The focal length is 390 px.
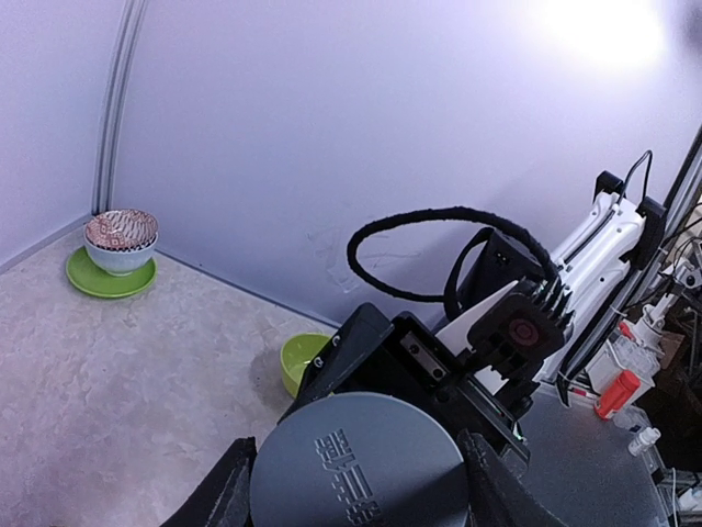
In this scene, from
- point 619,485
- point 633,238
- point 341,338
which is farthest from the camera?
point 619,485

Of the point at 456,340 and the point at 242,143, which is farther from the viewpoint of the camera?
the point at 242,143

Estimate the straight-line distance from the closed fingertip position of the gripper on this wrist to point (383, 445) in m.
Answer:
0.020

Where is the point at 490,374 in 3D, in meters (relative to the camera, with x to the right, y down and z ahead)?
(0.080, 0.064, 0.208)

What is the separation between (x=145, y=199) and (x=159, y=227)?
0.065 m

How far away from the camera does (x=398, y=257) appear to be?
26.09 inches

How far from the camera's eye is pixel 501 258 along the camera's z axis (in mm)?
265

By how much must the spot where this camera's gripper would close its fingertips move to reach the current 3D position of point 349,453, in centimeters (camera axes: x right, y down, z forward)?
(-0.2, -0.9, -1.6)

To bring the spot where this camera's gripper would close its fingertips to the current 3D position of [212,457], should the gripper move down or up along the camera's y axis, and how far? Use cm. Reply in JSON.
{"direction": "down", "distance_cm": 15.8}

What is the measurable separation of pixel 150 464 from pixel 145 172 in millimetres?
547

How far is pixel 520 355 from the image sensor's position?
0.167m

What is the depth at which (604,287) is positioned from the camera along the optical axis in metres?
0.353

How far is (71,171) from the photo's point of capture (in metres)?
0.571

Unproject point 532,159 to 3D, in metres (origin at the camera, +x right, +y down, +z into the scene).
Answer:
(0.286, -0.166, 0.557)

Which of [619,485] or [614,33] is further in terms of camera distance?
[619,485]

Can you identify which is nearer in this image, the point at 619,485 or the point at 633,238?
the point at 633,238

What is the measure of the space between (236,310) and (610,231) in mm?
525

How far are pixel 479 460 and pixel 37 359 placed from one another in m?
0.502

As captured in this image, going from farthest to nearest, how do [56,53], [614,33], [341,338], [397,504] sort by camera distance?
[614,33]
[56,53]
[341,338]
[397,504]

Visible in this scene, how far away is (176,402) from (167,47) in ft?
1.892

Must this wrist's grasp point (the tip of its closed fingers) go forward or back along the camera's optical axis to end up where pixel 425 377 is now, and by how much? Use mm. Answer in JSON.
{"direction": "forward", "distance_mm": 115}

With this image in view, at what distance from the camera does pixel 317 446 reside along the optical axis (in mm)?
79

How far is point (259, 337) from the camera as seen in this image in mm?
558

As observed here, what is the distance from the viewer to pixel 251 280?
728 mm

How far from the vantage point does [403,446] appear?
78 mm

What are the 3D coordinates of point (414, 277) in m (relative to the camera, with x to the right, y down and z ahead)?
(0.108, 0.023, 0.674)

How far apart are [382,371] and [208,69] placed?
1.924 ft
